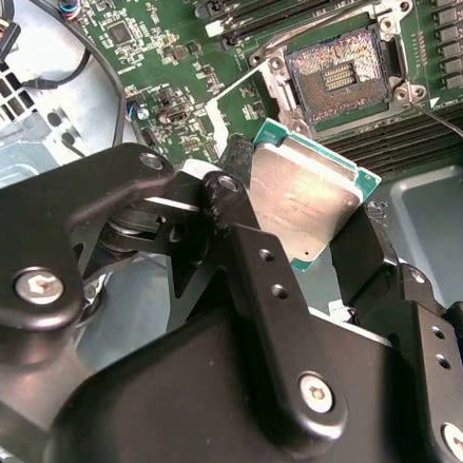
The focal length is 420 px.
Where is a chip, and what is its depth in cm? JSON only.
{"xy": [339, 77], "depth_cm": 27.0}
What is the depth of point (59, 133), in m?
0.301
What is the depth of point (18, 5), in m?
0.261
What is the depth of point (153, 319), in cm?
29.3
